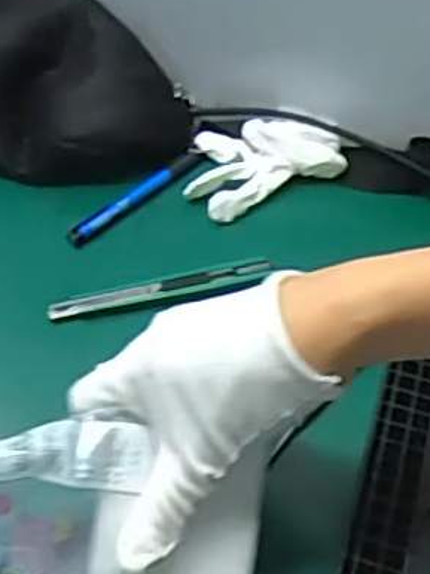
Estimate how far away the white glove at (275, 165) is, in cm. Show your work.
Edge pixels: (183, 197), (334, 133)
True size across the view ≈ 11.5 cm
Apparent size = √((334 - 183)² + (197 - 133)²) = 164 px
Focal length ≈ 830 px
Distance from the camera = focal length × true size / apparent size = 830 × 11.5 / 164 = 58.2 cm
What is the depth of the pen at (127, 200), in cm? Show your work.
Edge pixels: (70, 243), (200, 154)
True size across the view ≈ 10.8 cm
Apparent size = √((200 - 70)² + (243 - 154)²) = 158 px
Distance from the camera = focal length × true size / apparent size = 830 × 10.8 / 158 = 56.7 cm
